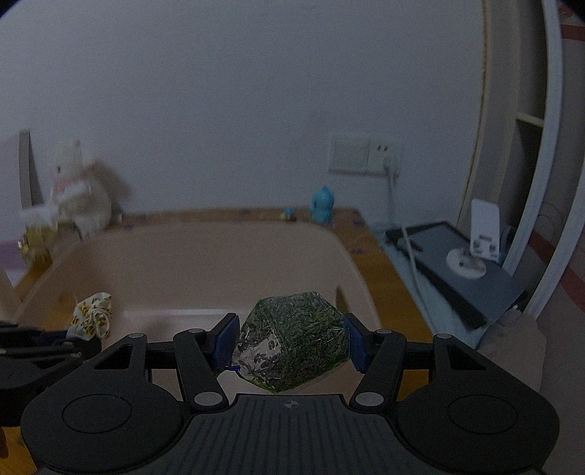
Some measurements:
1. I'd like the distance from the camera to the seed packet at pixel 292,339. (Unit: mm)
114mm.
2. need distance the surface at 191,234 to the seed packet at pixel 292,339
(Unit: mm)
201mm.
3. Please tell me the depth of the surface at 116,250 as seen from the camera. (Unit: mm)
271mm.
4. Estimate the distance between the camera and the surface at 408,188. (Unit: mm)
610mm.
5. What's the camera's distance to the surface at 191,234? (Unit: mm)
275mm.
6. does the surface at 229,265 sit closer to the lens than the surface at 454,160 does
Yes.
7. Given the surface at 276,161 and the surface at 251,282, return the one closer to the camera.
The surface at 251,282.
